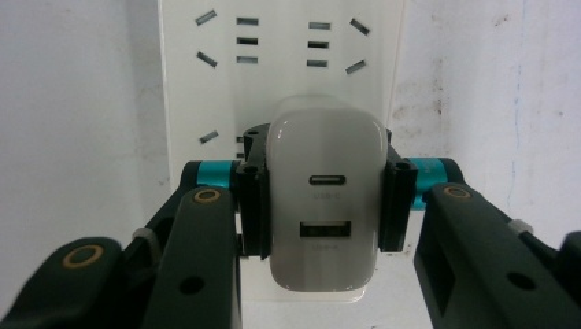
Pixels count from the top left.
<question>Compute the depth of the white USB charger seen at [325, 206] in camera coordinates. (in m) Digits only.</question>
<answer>0.089</answer>
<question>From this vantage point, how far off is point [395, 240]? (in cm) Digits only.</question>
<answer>9.1</answer>
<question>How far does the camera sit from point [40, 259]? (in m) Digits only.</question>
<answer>0.160</answer>
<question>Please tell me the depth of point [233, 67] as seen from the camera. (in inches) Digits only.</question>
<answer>4.2</answer>
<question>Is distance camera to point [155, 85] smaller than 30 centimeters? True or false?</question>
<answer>true</answer>
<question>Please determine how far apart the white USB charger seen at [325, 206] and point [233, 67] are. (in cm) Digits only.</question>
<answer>5.9</answer>
